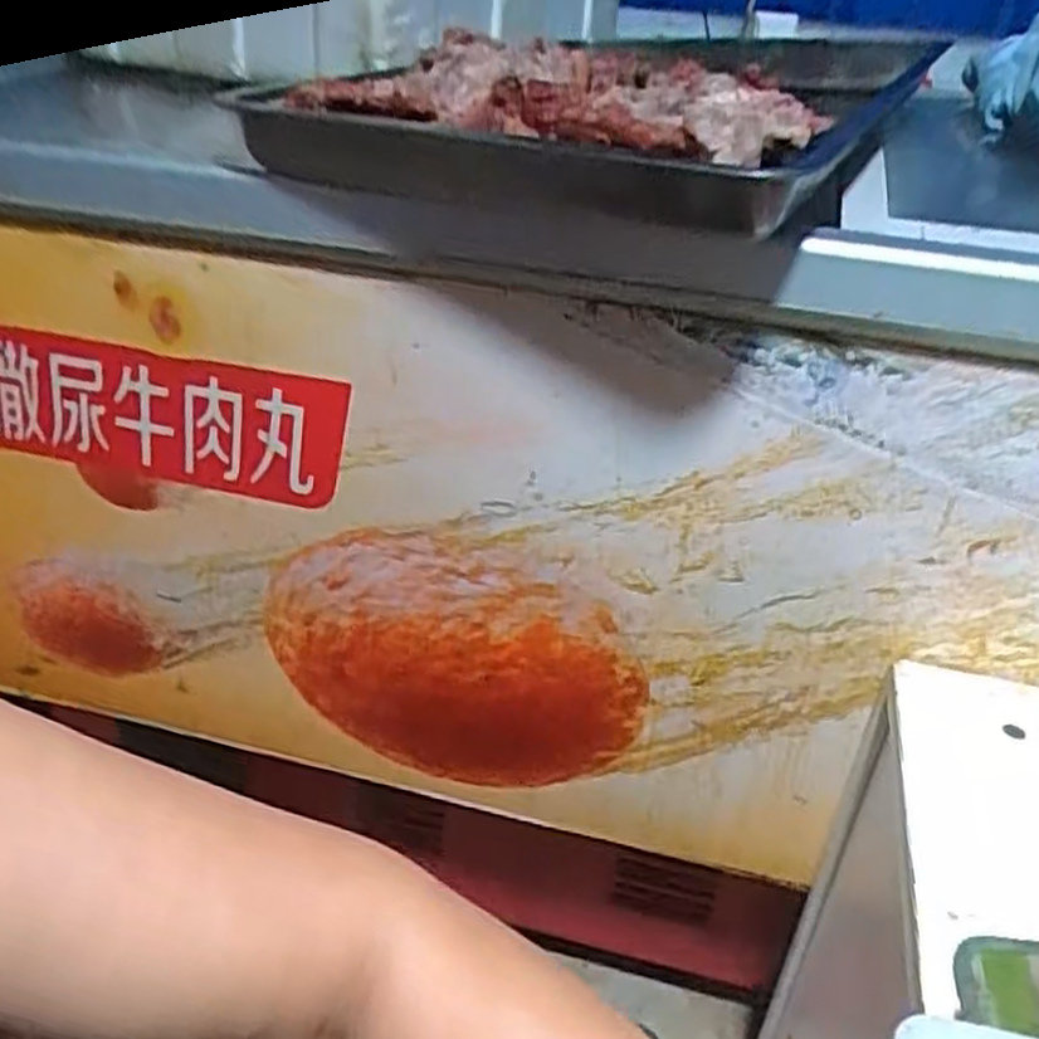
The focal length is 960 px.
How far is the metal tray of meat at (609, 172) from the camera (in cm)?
71.0
